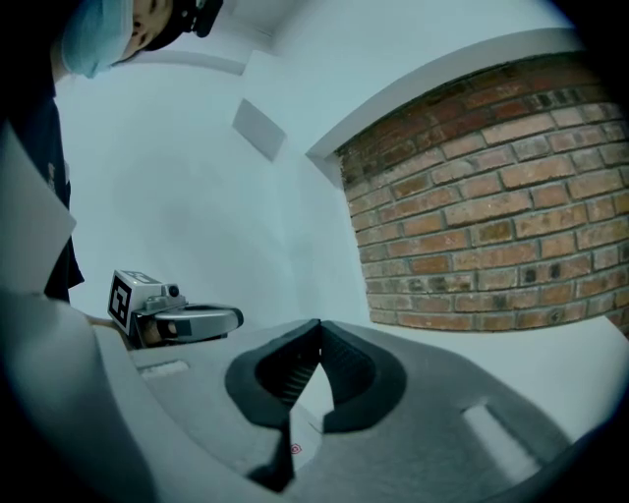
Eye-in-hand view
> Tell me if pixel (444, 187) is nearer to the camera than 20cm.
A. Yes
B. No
B
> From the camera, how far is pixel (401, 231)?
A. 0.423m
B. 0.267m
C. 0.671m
A
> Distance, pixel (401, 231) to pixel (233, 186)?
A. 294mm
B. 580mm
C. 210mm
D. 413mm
B
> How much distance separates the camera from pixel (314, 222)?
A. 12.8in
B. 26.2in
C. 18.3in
C
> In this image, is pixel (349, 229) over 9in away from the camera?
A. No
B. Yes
B
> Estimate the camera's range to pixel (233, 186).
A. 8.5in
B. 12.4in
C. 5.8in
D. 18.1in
D
